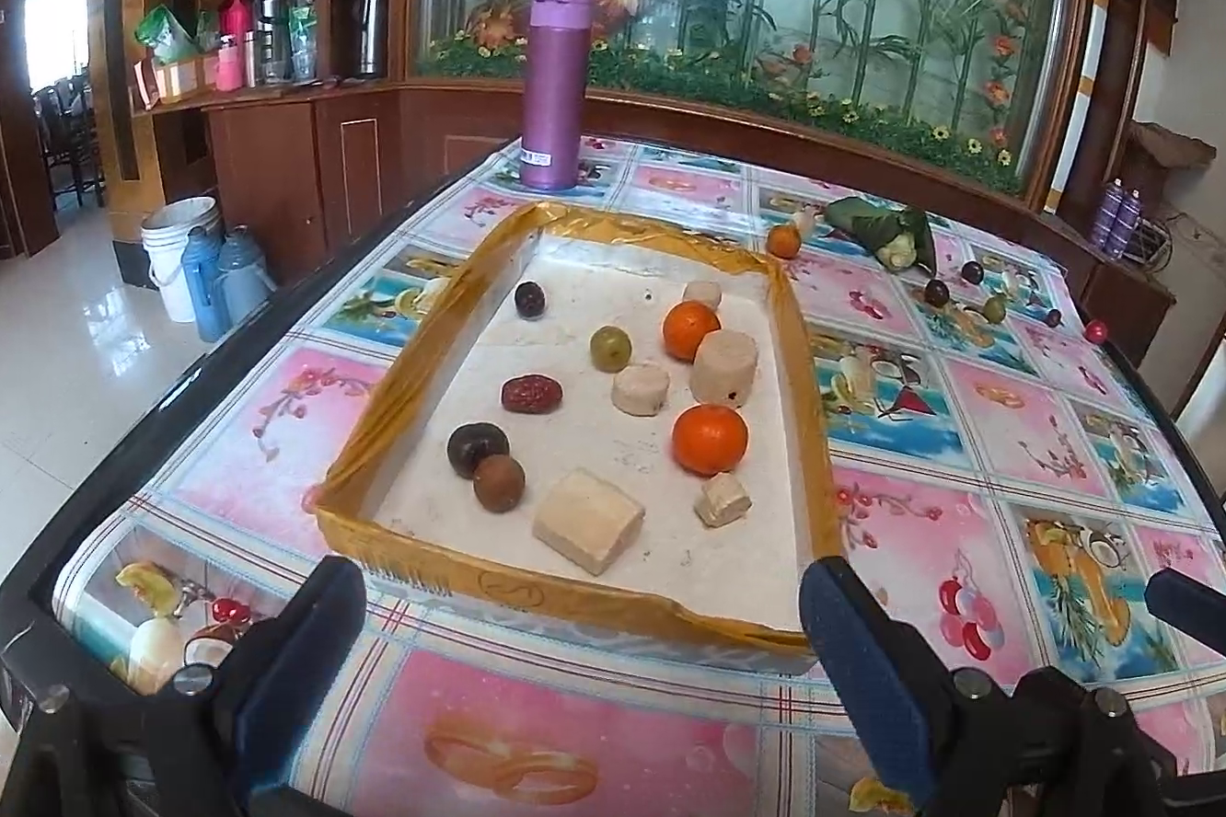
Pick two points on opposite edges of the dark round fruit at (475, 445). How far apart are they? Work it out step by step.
True span ≈ 2.6 cm
Opposite edges: (450, 462), (500, 429)
Span in pixels = √((500 − 450)² + (462 − 429)²) = 60 px
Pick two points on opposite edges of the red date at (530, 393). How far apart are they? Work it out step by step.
True span ≈ 3.0 cm
Opposite edges: (501, 393), (562, 393)
Span in pixels = 562 − 501 = 61 px
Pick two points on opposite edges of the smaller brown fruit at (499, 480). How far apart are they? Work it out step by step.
True span ≈ 2.3 cm
Opposite edges: (499, 454), (499, 512)
Span in pixels = 512 − 454 = 58 px
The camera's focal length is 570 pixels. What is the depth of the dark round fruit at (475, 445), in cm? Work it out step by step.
Distance from the camera = focal length × true span / span in pixels = 570 × 2.6 / 60 = 24.7 cm
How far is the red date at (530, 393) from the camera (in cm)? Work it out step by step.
Distance from the camera = focal length × true span / span in pixels = 570 × 3.0 / 61 = 28.0 cm
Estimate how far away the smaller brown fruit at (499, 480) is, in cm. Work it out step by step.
Distance from the camera = focal length × true span / span in pixels = 570 × 2.3 / 58 = 22.6 cm
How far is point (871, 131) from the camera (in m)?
1.19
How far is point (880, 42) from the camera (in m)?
1.07
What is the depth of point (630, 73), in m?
1.24
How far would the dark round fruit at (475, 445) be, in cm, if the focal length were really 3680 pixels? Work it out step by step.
Distance from the camera = focal length × true span / span in pixels = 3680 × 2.6 / 60 = 159.5 cm
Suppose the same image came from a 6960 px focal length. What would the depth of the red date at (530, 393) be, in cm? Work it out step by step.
Distance from the camera = focal length × true span / span in pixels = 6960 × 3.0 / 61 = 342.3 cm
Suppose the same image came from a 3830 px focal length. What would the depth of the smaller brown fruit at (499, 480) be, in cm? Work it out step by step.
Distance from the camera = focal length × true span / span in pixels = 3830 × 2.3 / 58 = 151.9 cm
